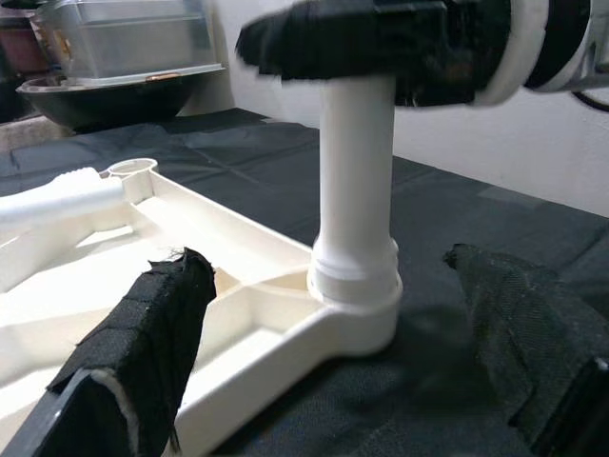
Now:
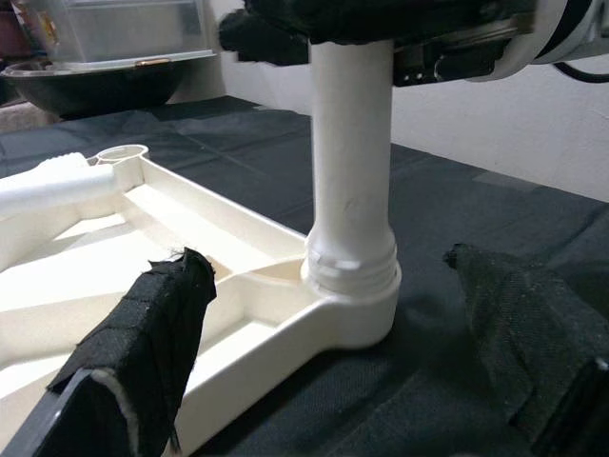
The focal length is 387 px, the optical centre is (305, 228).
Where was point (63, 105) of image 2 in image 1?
[76, 119]
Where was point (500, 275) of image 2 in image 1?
on the gripper
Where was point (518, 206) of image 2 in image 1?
[522, 221]
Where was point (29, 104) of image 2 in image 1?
[44, 117]
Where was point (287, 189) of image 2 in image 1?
[294, 204]
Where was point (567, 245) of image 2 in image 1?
[571, 261]
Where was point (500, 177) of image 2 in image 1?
[504, 192]
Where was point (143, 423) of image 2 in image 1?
on the gripper
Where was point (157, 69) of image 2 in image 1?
[167, 83]
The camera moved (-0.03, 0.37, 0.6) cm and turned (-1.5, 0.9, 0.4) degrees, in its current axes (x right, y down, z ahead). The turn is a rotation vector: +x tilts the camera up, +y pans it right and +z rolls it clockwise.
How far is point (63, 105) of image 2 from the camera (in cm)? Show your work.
Same point in image 1: (76, 119)
Lens distortion: small
Corrected for the turn = (76, 119) rotated by (1.5, -0.9, -0.4) degrees = (65, 109)
Shift in y = 109 − 105 = 4 px, too small to triangulate
Estimated depth ≈ 79.7 cm
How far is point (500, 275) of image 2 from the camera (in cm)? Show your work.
Same point in image 1: it moves with the camera, so can't triangulate
Estimated depth ≈ 8.2 cm
